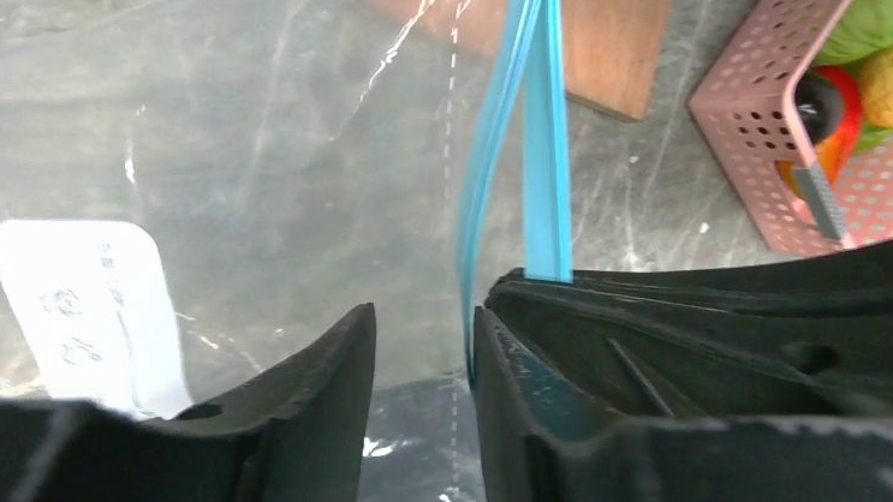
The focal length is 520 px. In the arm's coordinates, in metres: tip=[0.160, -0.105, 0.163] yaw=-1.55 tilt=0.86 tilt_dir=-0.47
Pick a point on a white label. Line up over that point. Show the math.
White label: pixel (81, 272)
Where the gripper would land: (297, 249)
Error right in the picture ≈ -0.101 m
Error up in the picture ≈ -0.006 m
Picture right, in the arm's axes = (cos(yaw), sin(yaw)) = (cos(-1.55), sin(-1.55)) = (0.021, -1.000)
Picture up, in the arm's axes = (-sin(yaw), cos(yaw)) = (1.000, 0.021)
Move = error right × picture right + error up × picture up = -0.101 × (0.021, -1.000) + (-0.006) × (1.000, 0.021) = (-0.008, 0.101) m
Target = tip + move = (0.160, -0.105) + (-0.008, 0.101) = (0.152, -0.004) m
Distance to move = √((-0.008)² + 0.101²) = 0.101 m
Already lined up (within 0.02 m)? 0.101 ≥ 0.02, so no
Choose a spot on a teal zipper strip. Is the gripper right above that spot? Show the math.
Teal zipper strip: pixel (551, 214)
Where the gripper would land: (297, 249)
Error right in the picture ≈ 0.028 m
Error up in the picture ≈ 0.029 m
Picture right, in the arm's axes = (cos(yaw), sin(yaw)) = (cos(-1.55), sin(-1.55)) = (0.021, -1.000)
Picture up, in the arm's axes = (-sin(yaw), cos(yaw)) = (1.000, 0.021)
Move = error right × picture right + error up × picture up = 0.028 × (0.021, -1.000) + 0.029 × (1.000, 0.021) = (0.030, -0.027) m
Target = tip + move = (0.160, -0.105) + (0.030, -0.027) = (0.190, -0.132) m
Distance to move = √(0.030² + (-0.027)²) = 0.040 m
Lined up (within 0.02 m)? 0.040 ≥ 0.02, so no
